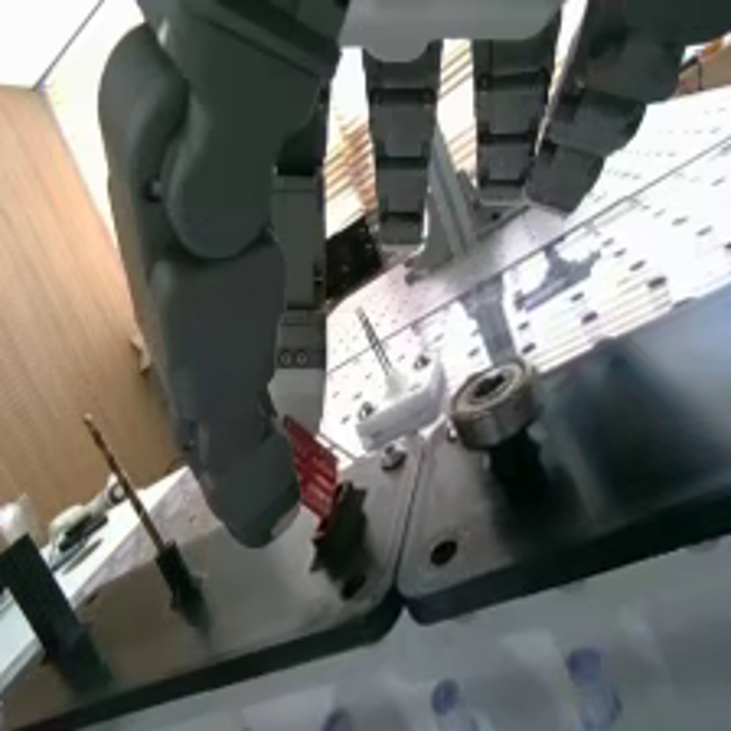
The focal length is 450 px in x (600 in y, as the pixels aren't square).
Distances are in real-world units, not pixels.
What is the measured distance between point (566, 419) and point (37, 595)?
21.7 cm

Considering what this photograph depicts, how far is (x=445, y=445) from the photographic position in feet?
0.488

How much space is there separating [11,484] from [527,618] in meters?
2.895

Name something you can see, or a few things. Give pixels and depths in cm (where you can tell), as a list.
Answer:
- dark plate (246, 611): 13.5 cm
- red board (311, 471)
- metal ring (494, 406)
- thin metal rod (373, 341): 22.8 cm
- white fitting (399, 409): 20.4 cm

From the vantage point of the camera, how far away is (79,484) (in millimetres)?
2599

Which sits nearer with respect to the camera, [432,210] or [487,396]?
[487,396]

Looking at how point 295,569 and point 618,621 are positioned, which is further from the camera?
point 295,569

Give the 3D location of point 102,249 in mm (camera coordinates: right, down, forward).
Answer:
(-1955, -633, 3248)

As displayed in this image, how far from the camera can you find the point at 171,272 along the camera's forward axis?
67 millimetres

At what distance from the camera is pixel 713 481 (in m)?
0.081

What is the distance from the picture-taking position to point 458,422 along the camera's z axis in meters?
0.116

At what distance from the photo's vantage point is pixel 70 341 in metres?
2.836

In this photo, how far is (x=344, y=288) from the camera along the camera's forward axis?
2682 mm

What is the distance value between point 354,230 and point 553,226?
91.40 inches

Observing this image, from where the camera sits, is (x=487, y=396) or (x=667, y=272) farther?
(x=667, y=272)

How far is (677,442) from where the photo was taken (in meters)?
0.093

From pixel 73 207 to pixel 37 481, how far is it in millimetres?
1537

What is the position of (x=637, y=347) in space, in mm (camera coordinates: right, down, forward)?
(78, -4, 130)
